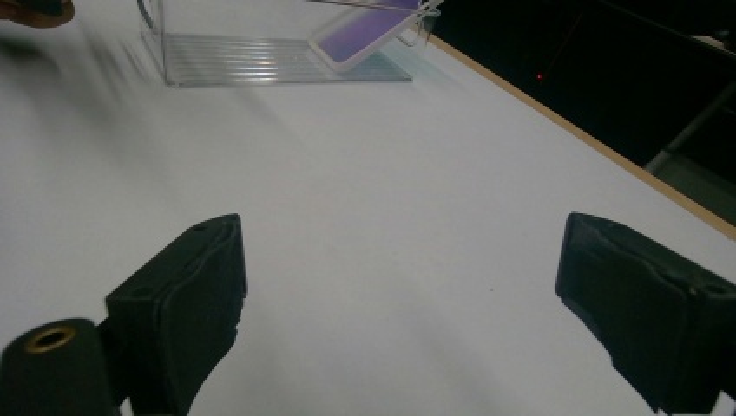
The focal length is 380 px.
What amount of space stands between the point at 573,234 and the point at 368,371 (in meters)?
0.109

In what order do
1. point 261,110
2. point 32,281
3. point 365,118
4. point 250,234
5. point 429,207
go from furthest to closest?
point 365,118 > point 261,110 > point 429,207 > point 250,234 > point 32,281

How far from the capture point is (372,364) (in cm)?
16.4

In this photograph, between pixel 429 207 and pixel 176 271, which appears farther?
pixel 429 207

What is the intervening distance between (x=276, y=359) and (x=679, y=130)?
1.687m

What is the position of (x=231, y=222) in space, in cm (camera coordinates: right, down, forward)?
(-3.0, 0.3, 8.5)

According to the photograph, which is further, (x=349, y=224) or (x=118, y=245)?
(x=349, y=224)

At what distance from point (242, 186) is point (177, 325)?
17.0 cm

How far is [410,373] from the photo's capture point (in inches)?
6.52

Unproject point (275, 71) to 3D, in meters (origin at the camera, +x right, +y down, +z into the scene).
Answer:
(-0.083, -0.123, 0.341)

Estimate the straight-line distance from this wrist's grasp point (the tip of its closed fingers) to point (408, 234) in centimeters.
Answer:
12.1

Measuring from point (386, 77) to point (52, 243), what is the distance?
0.325 meters

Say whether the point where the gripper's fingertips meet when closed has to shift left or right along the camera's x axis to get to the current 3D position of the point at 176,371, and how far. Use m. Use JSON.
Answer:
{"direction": "left", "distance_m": 0.040}

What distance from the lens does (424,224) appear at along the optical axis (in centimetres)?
24.3

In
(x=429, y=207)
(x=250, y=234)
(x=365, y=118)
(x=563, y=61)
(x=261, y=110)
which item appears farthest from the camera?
(x=563, y=61)

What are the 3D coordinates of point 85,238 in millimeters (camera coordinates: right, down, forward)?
(-128, 14, 170)

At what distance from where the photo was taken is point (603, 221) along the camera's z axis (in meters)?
0.084

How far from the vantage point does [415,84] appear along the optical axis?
1.354 feet

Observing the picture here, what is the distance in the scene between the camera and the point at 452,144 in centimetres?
33.3

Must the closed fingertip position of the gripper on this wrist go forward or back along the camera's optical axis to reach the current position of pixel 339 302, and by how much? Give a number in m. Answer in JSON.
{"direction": "forward", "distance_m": 0.070}

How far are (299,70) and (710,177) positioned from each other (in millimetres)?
1613

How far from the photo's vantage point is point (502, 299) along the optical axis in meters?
0.214

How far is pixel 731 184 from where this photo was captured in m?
1.300

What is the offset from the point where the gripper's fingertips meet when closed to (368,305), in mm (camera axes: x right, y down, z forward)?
(-8, 42, 73)

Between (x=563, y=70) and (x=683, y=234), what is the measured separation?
1690 millimetres

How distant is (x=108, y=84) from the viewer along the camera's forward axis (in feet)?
0.850

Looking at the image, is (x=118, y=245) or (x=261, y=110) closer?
(x=118, y=245)
